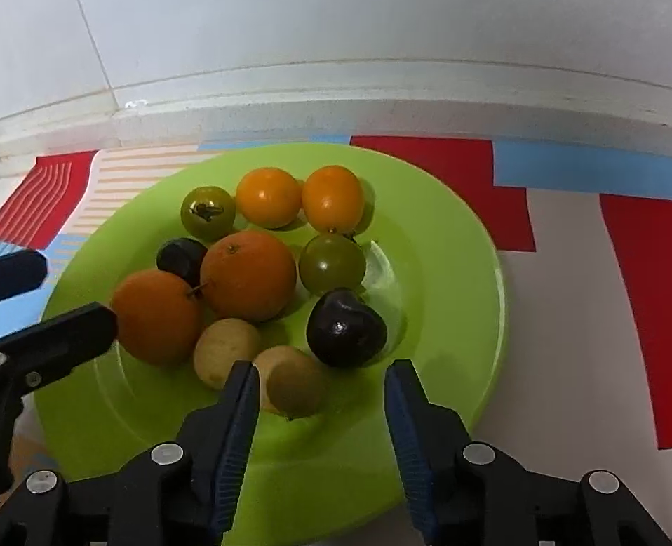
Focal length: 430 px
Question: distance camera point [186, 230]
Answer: About 8.6 inches from the camera.

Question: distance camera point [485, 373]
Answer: About 5.6 inches from the camera.

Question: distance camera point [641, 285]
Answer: About 6.9 inches from the camera.

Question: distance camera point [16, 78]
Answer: About 11.0 inches from the camera.

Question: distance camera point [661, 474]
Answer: About 4.6 inches from the camera.

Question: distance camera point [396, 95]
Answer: About 9.4 inches from the camera.

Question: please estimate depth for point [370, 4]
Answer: 8.2 inches or so.

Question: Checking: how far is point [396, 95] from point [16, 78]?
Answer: I'd say 13.1 inches.

